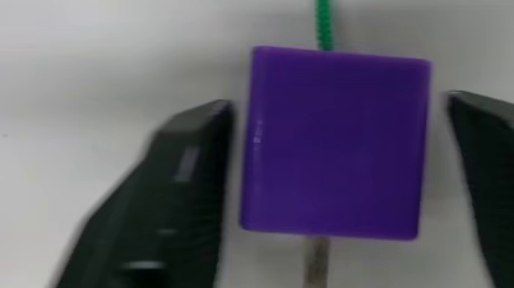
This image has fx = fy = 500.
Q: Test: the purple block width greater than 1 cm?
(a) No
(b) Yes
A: (b)
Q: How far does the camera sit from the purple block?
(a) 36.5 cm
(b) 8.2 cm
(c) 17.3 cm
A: (b)
